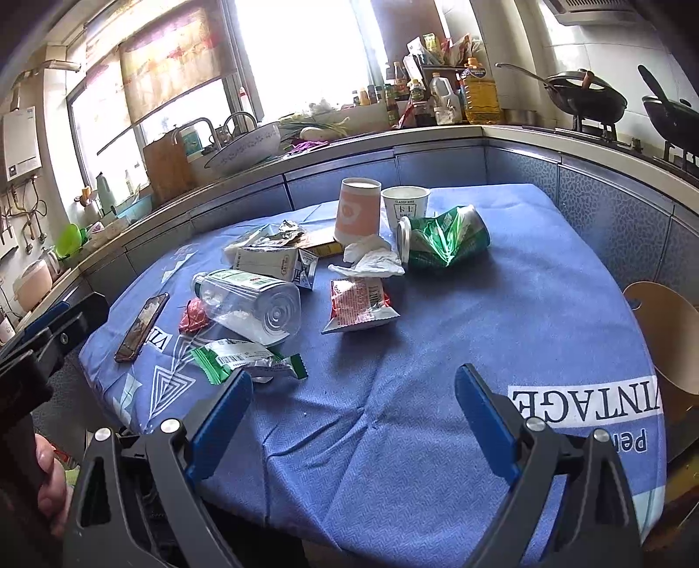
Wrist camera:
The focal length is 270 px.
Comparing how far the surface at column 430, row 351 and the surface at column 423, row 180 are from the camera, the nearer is the surface at column 430, row 351.
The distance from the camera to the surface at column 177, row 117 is 1034 mm.
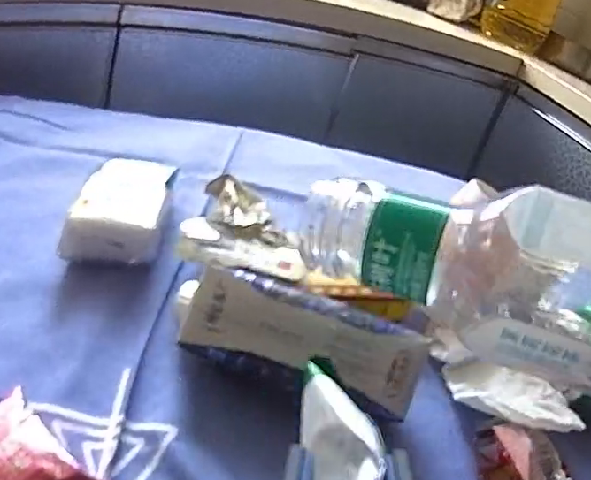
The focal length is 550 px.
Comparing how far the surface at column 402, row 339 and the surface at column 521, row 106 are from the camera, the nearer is the surface at column 402, row 339.
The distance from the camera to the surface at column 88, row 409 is 250 mm.
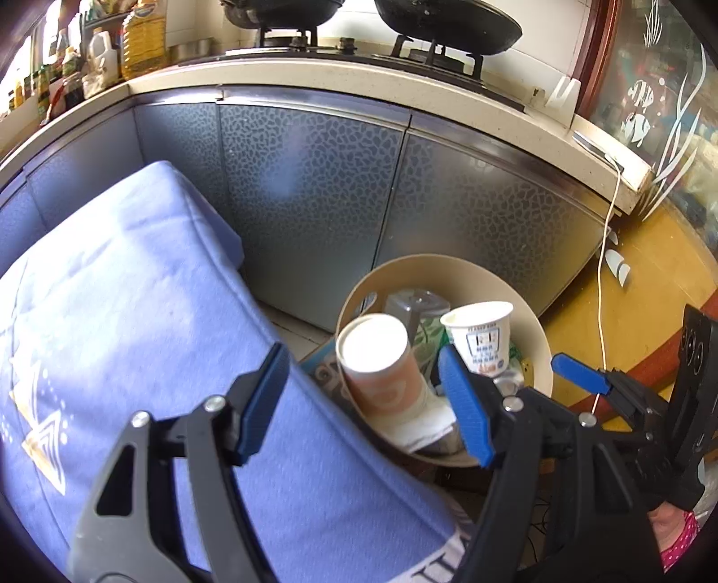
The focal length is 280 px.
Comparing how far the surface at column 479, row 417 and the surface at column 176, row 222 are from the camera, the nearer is the surface at column 479, row 417.
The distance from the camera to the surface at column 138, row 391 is 112 mm.
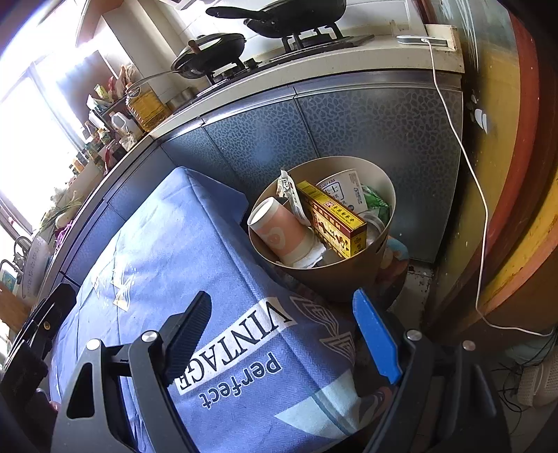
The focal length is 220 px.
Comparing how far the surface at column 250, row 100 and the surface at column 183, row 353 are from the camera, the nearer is the surface at column 183, row 353.
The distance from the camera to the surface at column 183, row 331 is 79 mm.
